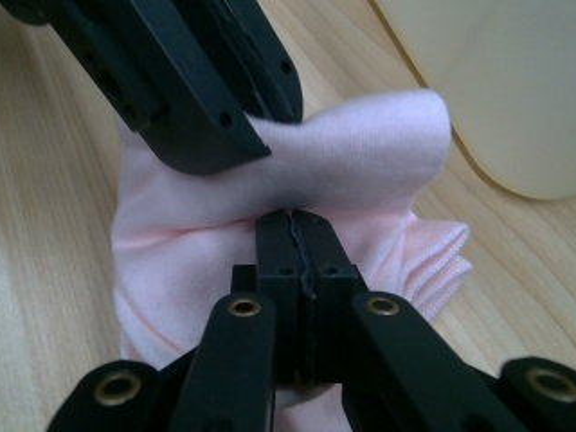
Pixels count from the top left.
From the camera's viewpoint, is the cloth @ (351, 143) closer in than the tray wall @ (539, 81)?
yep
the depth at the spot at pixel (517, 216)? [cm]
15.1 cm
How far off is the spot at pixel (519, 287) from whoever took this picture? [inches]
5.4 in
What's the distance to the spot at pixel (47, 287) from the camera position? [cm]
10.1 cm
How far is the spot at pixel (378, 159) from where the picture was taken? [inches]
3.1 in
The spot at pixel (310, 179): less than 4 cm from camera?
nope
